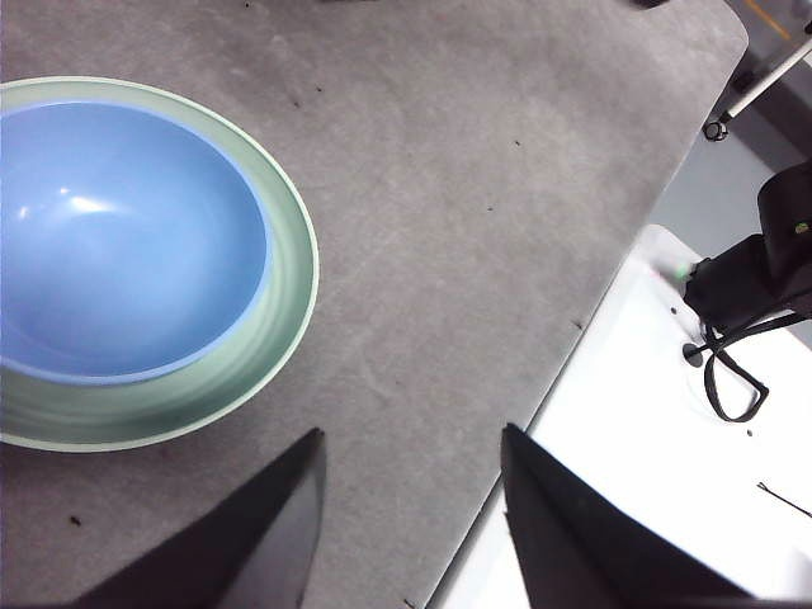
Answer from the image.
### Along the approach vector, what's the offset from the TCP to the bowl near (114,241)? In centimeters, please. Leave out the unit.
18.7

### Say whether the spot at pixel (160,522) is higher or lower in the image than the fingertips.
lower

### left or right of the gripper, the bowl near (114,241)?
left

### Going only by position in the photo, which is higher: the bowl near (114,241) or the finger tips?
the bowl near (114,241)

